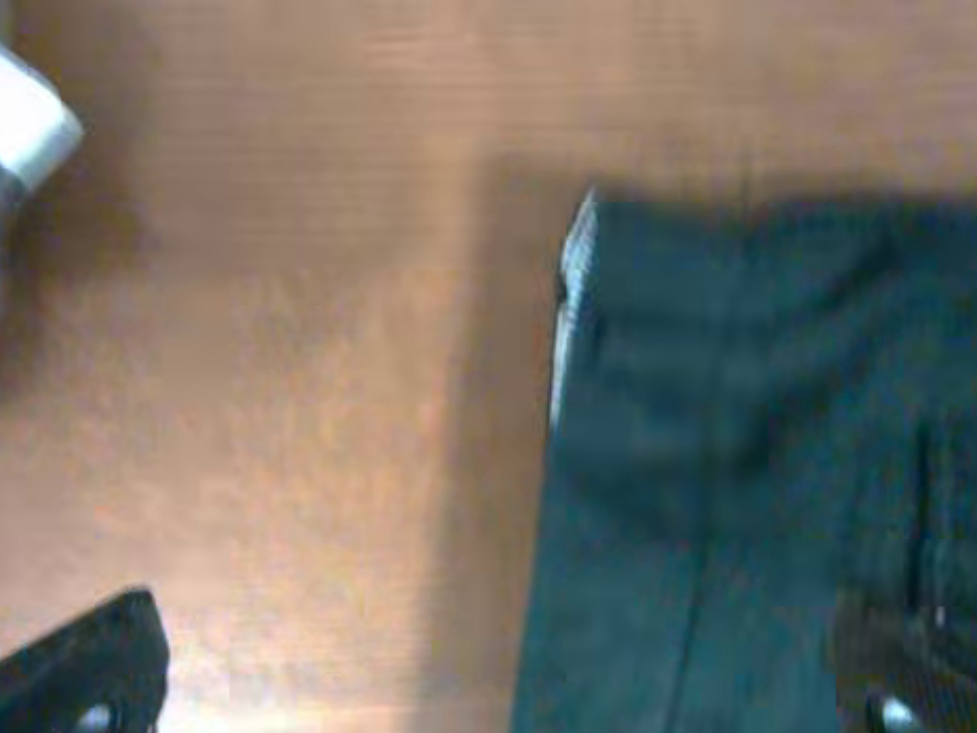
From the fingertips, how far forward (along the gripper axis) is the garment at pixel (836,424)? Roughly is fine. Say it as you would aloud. One hundred six millimetres
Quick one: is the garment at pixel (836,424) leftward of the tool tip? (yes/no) No
